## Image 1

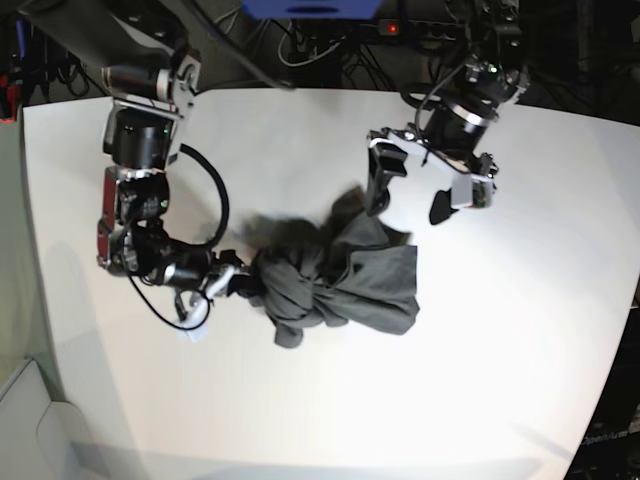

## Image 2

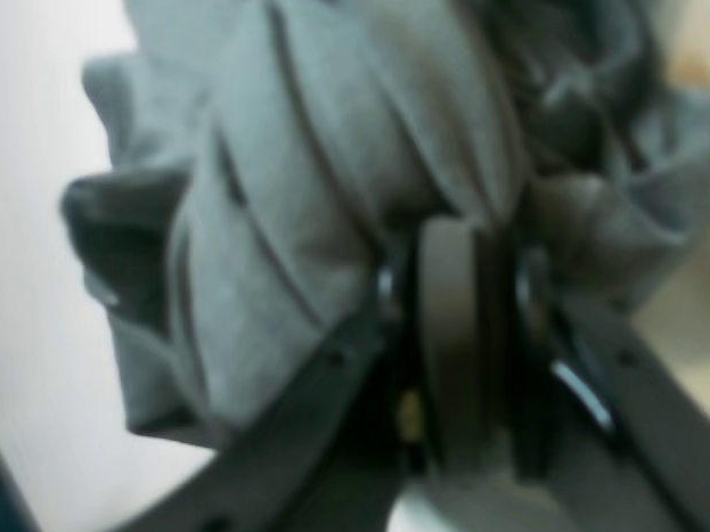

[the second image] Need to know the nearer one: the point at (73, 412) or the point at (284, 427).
That would be the point at (284, 427).
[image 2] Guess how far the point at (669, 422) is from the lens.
6.4cm, roughly.
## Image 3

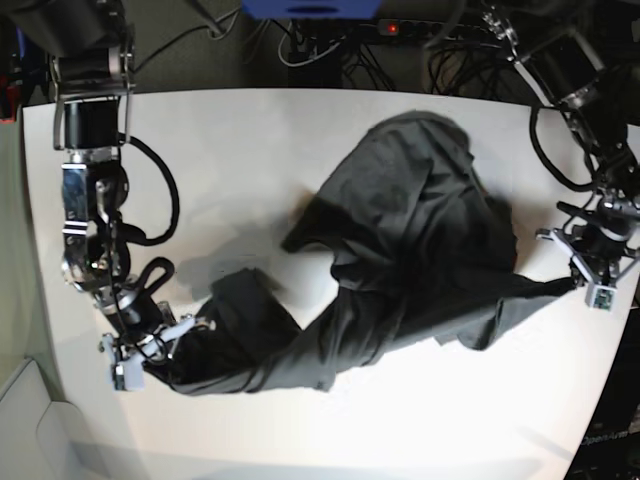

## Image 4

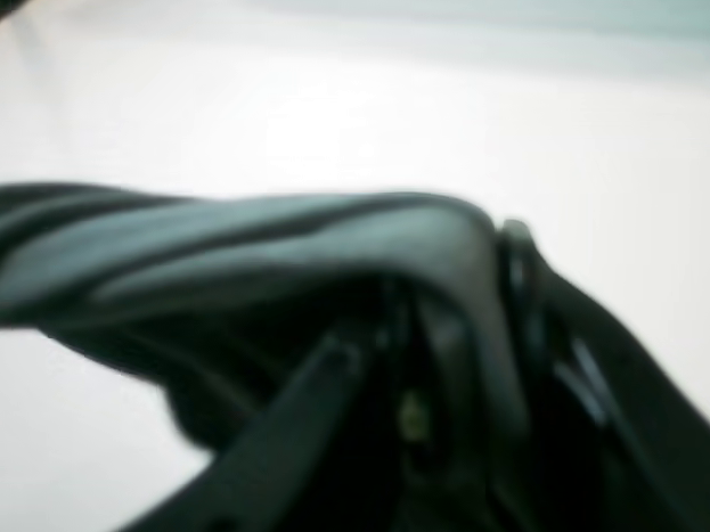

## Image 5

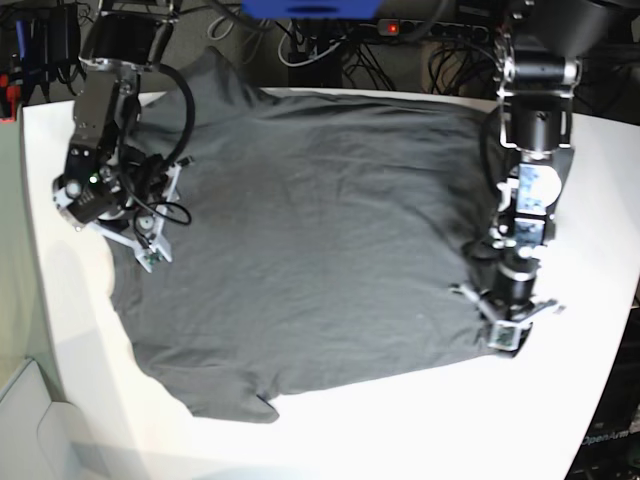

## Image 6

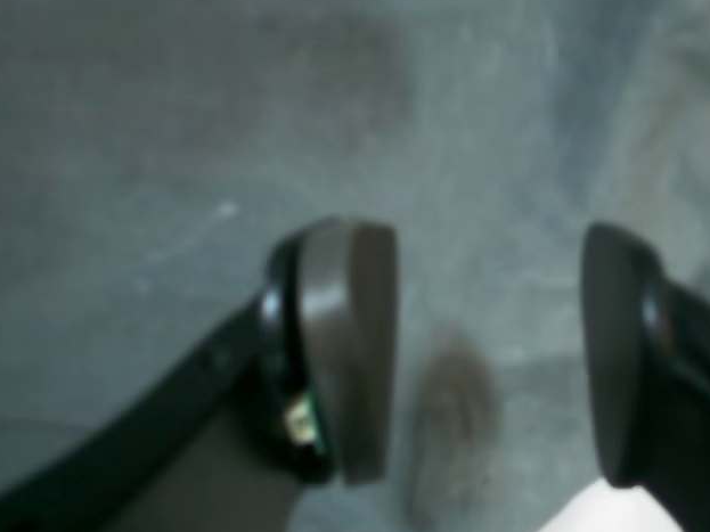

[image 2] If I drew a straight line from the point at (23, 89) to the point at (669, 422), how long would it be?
My estimate is 47.7cm.
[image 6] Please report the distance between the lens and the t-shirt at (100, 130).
About 13.2cm from the camera.
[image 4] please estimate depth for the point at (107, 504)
Depth: 30.2cm.
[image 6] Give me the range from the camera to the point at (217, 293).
13.9cm from the camera.
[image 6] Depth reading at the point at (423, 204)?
About 13.2cm.
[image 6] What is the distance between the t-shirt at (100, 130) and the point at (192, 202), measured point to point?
Straight line: 2.0cm.
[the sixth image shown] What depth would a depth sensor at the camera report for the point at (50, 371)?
About 14.6cm.
